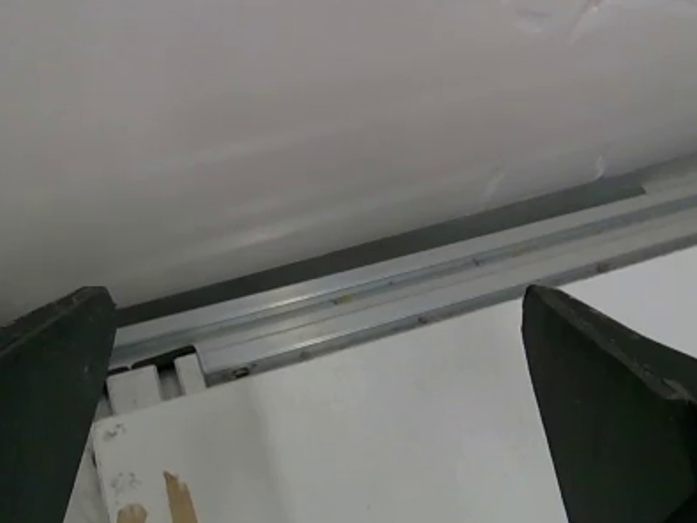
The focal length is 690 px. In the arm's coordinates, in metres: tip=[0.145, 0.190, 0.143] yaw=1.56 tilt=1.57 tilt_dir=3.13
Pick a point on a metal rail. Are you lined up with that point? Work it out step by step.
Metal rail: pixel (512, 258)
Going straight down, the gripper lands at: (280, 505)
Error right in the picture ≈ 0.118 m
Error up in the picture ≈ 0.135 m
Picture right, in the arm's axes = (cos(yaw), sin(yaw)) = (cos(1.56), sin(1.56)) = (0.011, 1.000)
Picture up, in the arm's axes = (-sin(yaw), cos(yaw)) = (-1.000, 0.011)
Move = error right * picture right + error up * picture up = 0.118 * (0.011, 1.000) + 0.135 * (-1.000, 0.011) = (-0.134, 0.119) m
Target = tip + move = (0.145, 0.190) + (-0.134, 0.119) = (0.011, 0.309) m
Length of the move = sqrt((-0.134)^2 + 0.119^2) = 0.179 m
Lined up (within 0.02 m)? 0.179 >= 0.02, so no
